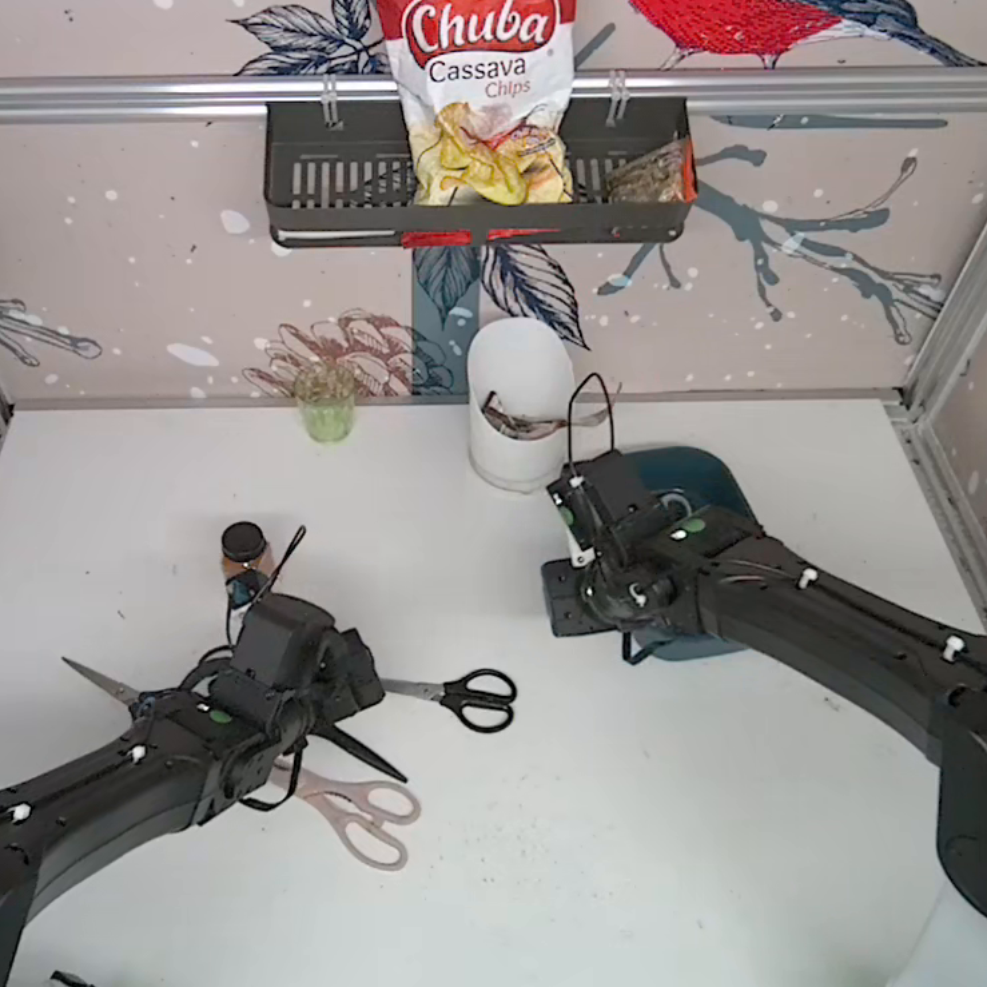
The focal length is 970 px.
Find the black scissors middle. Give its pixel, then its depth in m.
(482, 696), 0.965 m
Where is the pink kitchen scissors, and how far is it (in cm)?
(362, 815), 89.4 cm
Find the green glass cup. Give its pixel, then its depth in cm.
(326, 422), 114.7 cm
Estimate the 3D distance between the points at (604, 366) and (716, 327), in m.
0.147
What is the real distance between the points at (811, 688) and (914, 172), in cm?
73.5
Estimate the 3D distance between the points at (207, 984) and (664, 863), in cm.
40.8
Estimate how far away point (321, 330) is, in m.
1.210
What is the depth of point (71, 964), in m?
0.819
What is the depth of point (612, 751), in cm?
93.2
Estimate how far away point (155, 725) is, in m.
0.634
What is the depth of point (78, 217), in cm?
108.3
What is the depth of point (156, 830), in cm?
58.3
